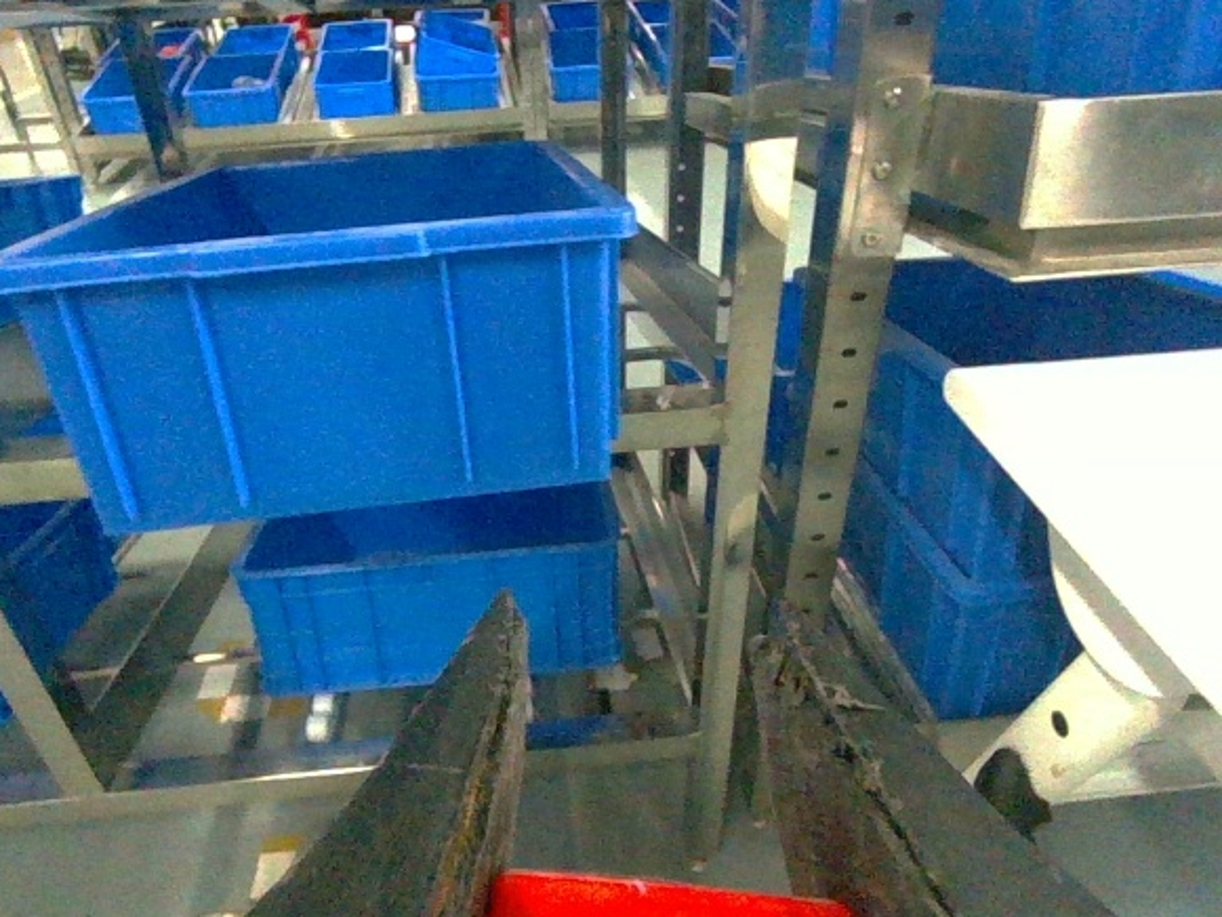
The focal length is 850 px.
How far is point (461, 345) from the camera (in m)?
0.48
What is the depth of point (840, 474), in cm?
77.0
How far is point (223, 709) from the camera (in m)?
1.28
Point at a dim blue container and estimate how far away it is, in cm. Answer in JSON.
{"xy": [280, 339], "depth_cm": 46.7}
